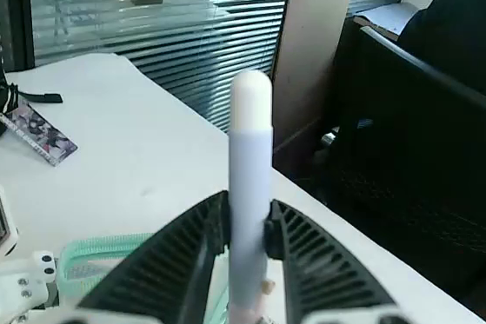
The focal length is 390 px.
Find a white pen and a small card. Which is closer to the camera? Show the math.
White pen: at (250, 160), depth ~ 11.8 cm
Small card: at (36, 132), depth ~ 53.4 cm
Compare the depths: 11.8 < 53.4
Closer: white pen
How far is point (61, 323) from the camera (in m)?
0.07
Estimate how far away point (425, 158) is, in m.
0.73
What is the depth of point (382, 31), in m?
1.38
